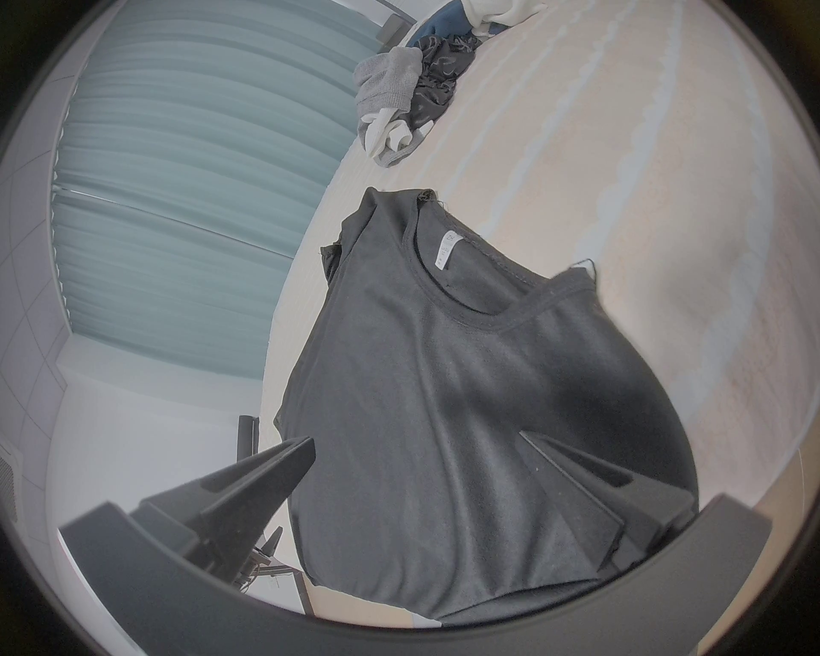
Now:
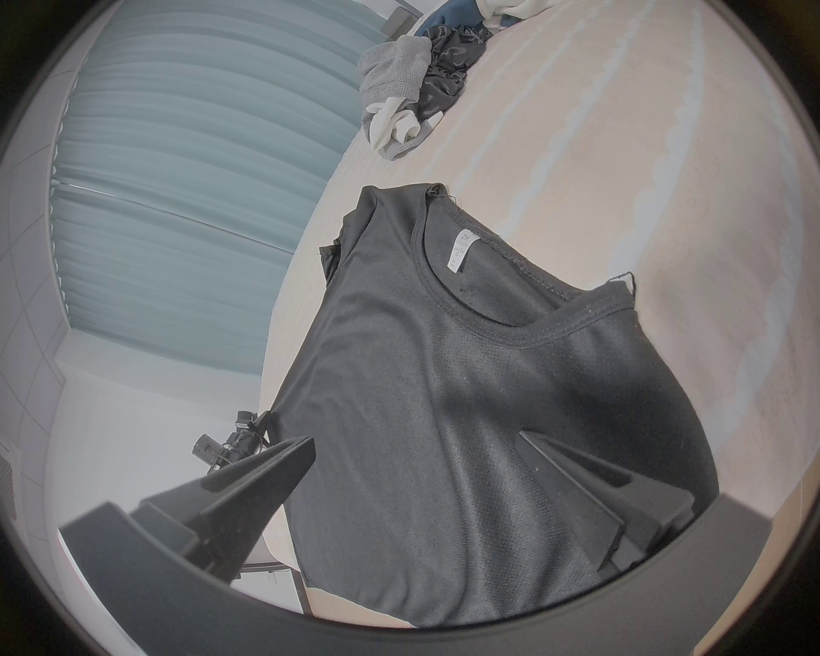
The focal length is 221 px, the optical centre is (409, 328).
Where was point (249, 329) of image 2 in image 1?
[250, 334]
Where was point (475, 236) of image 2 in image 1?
[459, 236]
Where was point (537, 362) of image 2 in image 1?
[513, 344]
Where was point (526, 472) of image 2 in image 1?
[506, 445]
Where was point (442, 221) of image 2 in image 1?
[431, 224]
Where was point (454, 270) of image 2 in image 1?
[440, 268]
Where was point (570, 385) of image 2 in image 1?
[542, 363]
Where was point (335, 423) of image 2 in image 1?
[335, 416]
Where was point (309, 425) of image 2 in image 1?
[313, 420]
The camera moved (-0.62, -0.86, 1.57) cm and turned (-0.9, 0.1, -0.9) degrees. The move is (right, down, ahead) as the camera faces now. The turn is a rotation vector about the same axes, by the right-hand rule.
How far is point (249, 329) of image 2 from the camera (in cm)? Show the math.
In image 1: (250, 334)
Lens distortion: too large to triangulate
Depth ≈ 185.5 cm
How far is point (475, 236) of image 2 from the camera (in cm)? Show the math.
In image 1: (459, 236)
Lens distortion: small
With the camera's turn undone = (459, 236) rotated by (0.9, -0.1, 0.9) degrees = (460, 233)
Disparity in x = 460 − 475 = -15 px
Pixels from centre = 460 − 409 = 51 px
Depth = (focal length × move right − pixels from centre × move ahead) ÷ disparity = (221 × (-0.62) − 51 × 1.57) ÷ (-15) = (-137.02 − 80.07) ÷ (-15) = -217.09 ÷ (-15) = 14.5 cm
